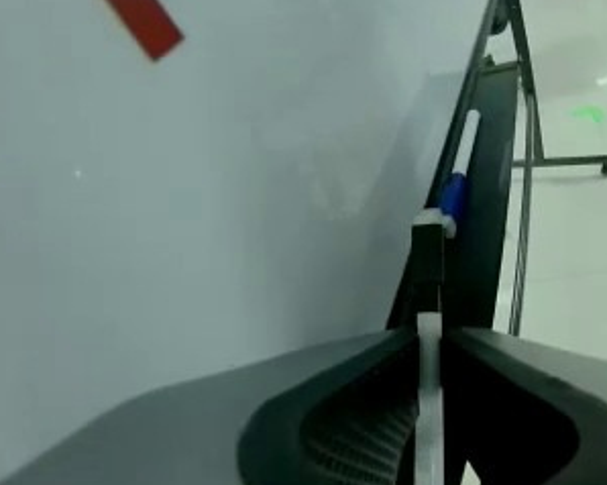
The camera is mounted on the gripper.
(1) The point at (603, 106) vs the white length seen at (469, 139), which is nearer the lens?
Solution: the white length seen at (469, 139)
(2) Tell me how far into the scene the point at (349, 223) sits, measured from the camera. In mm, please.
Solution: 120 mm
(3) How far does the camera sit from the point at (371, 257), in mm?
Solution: 132 mm
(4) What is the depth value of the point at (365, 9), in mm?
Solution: 113 mm
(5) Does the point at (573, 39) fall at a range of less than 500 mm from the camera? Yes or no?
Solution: no
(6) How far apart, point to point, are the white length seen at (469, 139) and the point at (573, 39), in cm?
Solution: 208.8 cm
